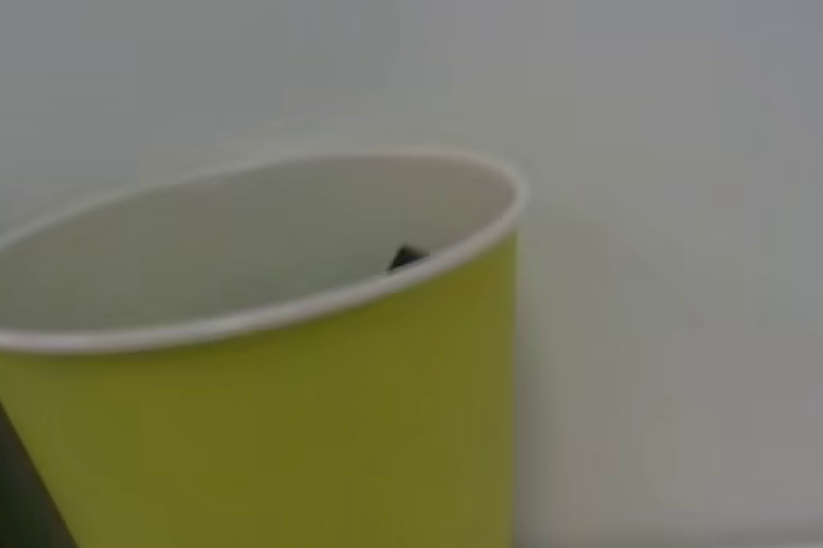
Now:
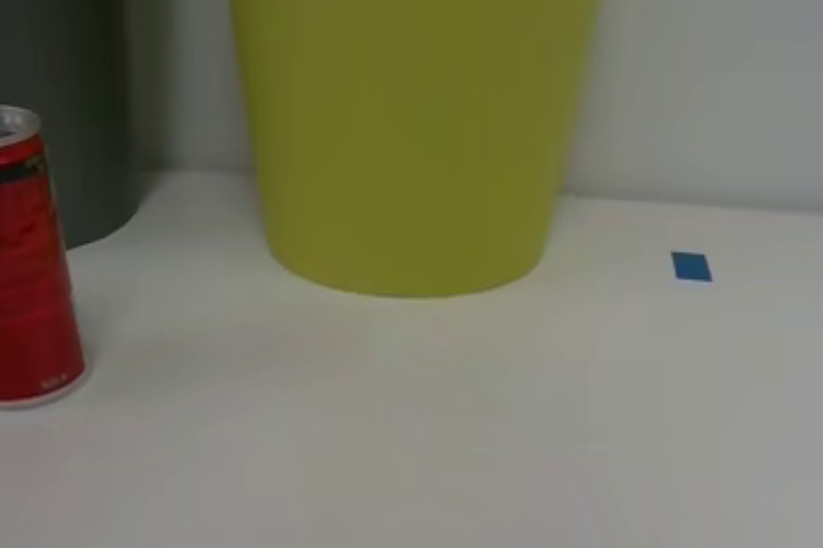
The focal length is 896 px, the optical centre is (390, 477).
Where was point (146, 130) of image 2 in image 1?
[54, 546]
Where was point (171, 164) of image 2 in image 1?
out of view
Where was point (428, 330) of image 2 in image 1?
out of view
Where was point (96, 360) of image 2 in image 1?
out of view
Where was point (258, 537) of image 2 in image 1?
out of view
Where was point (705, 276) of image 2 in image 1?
out of view
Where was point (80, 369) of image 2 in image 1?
out of view
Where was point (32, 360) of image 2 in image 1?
out of view
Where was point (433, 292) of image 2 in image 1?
out of view
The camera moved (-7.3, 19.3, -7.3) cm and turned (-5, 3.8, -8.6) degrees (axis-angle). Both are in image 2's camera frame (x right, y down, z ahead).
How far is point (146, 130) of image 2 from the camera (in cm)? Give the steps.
Match in image 1: (54, 546)
Lens distortion: small
Corrected for the turn = (54, 546) rotated by (5, -3.8, 8.6) degrees = (-16, 412)
Parallax in y = 412 - 130 = 282 px
Pixels from centre = 412 - 477 = -65 px
Depth = (focal length * move down - pixels from centre * move ahead) / parallax = (896 * 19.3 - (-65) * (-7.3)) / 282 = (17292.8 - 474.5) / 282 = 16818.3 / 282 = 59.6 cm
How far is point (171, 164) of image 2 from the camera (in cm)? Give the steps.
Match in image 1: out of view, so can't triangulate
Estimated depth: about 60.1 cm
